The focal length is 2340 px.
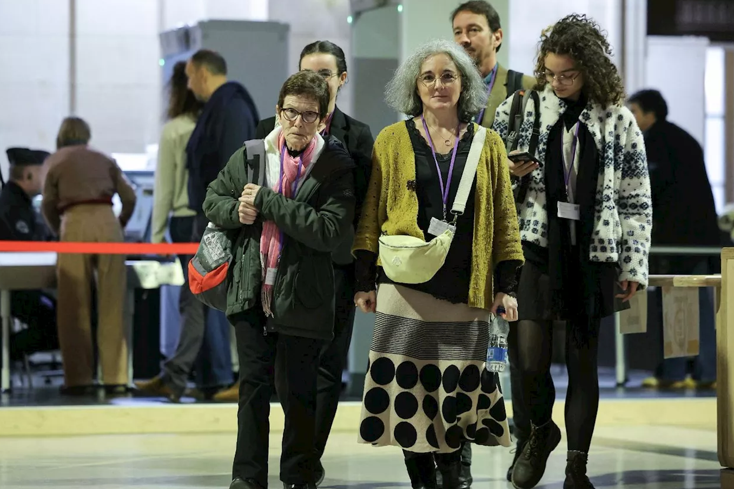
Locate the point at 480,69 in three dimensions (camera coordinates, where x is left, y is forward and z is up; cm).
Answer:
(-46, 943, 71)

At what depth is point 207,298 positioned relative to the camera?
7719 mm

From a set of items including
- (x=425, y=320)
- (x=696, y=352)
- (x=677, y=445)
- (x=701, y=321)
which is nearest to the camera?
(x=425, y=320)

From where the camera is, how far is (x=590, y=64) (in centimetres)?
834

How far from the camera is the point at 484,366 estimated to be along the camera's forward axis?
25.1 feet

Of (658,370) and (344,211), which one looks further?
(658,370)

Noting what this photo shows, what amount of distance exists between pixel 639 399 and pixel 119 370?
3.13 meters

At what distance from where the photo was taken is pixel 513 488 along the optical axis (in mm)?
8999

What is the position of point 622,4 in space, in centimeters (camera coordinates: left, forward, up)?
(-165, 1508, 155)

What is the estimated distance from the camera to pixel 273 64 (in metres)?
13.4

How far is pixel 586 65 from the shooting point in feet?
27.4

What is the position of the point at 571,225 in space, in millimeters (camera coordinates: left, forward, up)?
(-727, 8327, 66)

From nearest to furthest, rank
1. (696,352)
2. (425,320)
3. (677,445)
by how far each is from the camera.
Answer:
(425,320) → (696,352) → (677,445)

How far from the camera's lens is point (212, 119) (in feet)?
43.0

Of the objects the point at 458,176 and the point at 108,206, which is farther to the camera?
the point at 108,206

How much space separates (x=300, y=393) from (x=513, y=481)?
1.41 m

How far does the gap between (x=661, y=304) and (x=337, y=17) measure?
12.0ft

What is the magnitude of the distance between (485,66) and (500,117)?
73 cm

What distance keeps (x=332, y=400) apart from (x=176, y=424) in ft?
14.1

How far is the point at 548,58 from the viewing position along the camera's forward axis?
8.43 metres

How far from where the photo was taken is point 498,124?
8828 mm

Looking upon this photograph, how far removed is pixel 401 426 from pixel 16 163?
19.3ft

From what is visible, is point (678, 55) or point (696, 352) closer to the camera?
point (696, 352)
